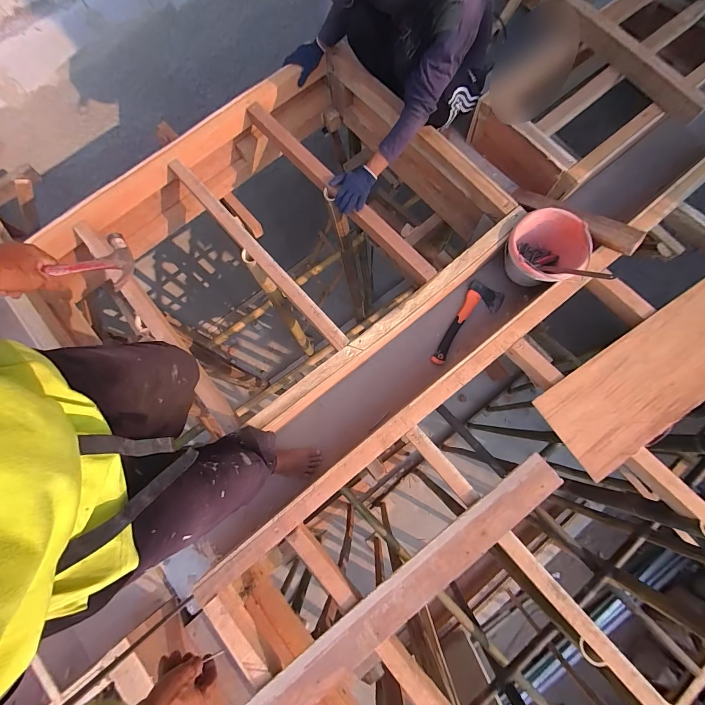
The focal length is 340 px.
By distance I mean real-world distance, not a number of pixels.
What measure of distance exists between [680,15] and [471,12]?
133.4cm

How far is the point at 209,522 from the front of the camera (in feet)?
1.898

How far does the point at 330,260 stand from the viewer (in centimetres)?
278.8

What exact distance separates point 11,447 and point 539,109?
223.3cm

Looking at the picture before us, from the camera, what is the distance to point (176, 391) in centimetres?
67.9

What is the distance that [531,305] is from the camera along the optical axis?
1.082 meters

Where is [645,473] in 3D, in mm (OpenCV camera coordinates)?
(828, 341, 950)

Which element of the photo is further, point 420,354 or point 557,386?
point 420,354

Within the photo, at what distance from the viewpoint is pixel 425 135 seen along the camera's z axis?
1.227m

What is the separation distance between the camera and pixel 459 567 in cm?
89.1

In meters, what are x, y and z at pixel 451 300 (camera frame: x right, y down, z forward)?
(0.372, -0.194, 1.261)

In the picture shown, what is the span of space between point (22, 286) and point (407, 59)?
130.2cm

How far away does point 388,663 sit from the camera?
2.862 feet

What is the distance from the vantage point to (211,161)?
4.631ft

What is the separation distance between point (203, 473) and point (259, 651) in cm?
67.0

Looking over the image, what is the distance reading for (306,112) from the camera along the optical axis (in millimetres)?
1517

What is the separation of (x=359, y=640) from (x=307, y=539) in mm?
272

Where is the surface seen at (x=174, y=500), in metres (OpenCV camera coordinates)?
(-0.280, 0.232, 0.527)

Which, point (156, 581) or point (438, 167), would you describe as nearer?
point (156, 581)

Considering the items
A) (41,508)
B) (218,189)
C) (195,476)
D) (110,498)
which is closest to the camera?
(41,508)

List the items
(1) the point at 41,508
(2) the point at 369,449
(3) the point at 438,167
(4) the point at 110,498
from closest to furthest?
(1) the point at 41,508 → (4) the point at 110,498 → (2) the point at 369,449 → (3) the point at 438,167

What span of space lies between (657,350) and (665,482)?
0.387 m
